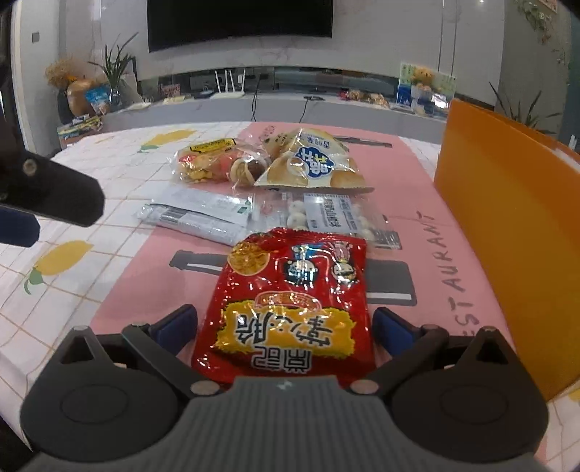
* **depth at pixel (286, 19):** 114.0cm.
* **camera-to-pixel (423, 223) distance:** 23.0cm.
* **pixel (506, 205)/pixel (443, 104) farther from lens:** Pixel (443, 104).
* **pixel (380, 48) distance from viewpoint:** 123.4cm.
